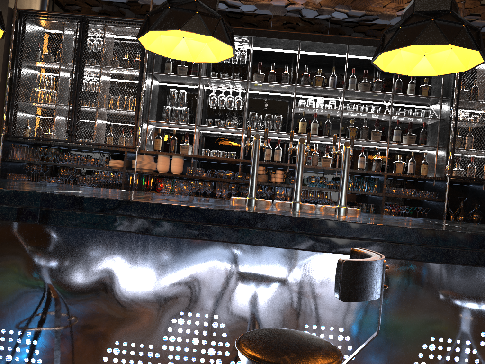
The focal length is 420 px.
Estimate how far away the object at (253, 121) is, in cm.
501.3
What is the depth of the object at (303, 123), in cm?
506.5
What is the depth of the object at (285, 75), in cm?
507.2
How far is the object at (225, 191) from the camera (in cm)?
485.2
